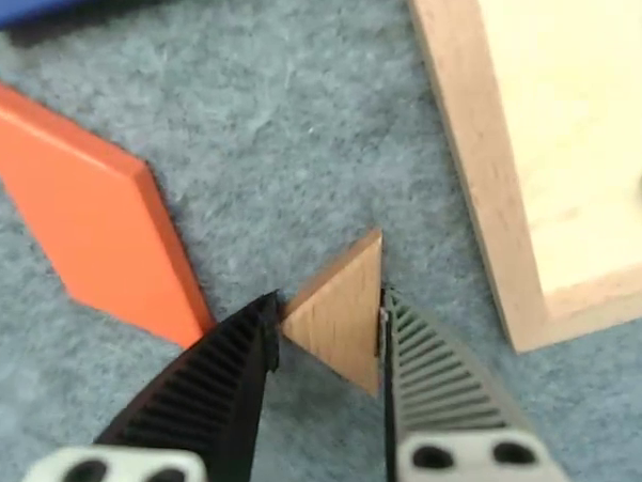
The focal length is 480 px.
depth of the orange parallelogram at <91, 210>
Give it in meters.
0.093 meters
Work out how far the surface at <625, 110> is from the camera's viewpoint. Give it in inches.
3.6 inches
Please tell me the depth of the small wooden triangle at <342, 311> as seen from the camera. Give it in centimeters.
11.1 centimeters
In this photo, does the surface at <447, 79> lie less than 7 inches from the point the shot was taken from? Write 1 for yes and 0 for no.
1
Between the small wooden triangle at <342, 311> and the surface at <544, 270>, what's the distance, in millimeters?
47 millimeters
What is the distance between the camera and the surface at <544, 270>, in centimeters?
11.2 centimeters
